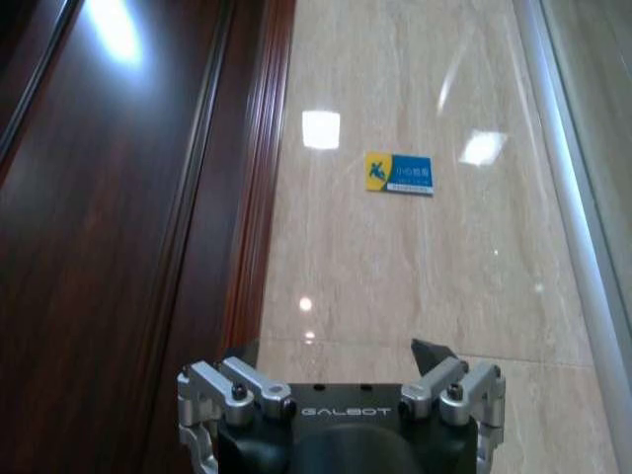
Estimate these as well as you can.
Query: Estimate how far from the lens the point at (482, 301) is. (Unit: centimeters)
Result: 52.5 cm
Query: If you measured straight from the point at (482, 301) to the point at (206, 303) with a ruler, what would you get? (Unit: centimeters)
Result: 49.7 cm
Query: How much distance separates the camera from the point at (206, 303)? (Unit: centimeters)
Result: 62.2 cm
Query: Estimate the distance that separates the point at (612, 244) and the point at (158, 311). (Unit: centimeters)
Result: 81.0 cm
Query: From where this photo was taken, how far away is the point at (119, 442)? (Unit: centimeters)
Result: 54.3 cm
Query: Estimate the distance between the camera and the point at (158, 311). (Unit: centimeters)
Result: 62.3 cm
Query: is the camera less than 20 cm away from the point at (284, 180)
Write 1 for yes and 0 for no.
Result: 0
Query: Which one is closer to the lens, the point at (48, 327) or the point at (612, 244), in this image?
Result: The point at (612, 244)
